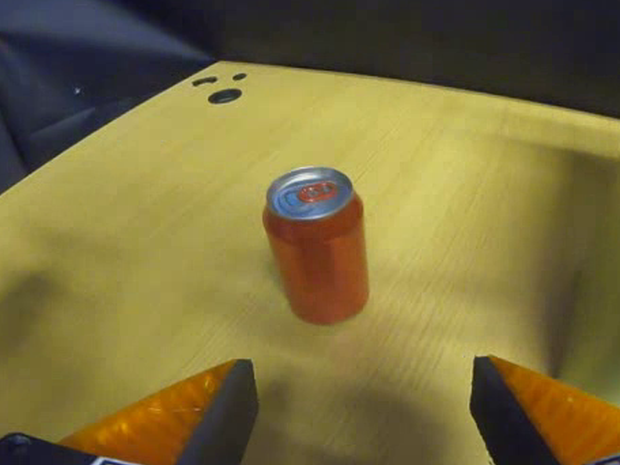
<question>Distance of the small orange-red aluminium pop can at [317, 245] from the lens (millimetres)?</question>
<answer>263 mm</answer>
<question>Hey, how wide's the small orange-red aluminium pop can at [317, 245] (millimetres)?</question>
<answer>59 mm</answer>
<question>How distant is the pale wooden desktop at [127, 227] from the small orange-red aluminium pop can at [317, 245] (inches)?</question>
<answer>11.0 in</answer>
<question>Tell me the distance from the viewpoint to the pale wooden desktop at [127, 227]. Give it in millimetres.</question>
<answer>428 mm</answer>
